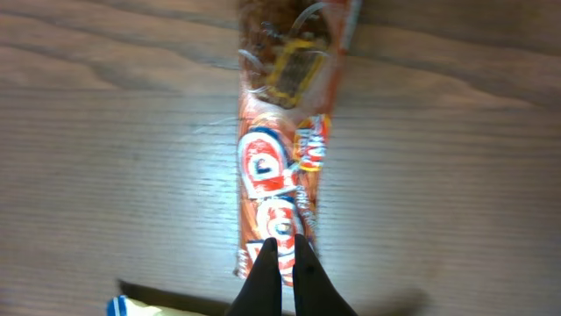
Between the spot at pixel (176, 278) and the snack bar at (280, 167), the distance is 12.1 centimeters.
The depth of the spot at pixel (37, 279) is 19.7 centimeters.
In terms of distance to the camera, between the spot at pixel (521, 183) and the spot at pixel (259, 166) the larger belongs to the spot at pixel (521, 183).
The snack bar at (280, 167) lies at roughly 12.8 centimeters from the camera.
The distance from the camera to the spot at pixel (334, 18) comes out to 12.0 centimeters.
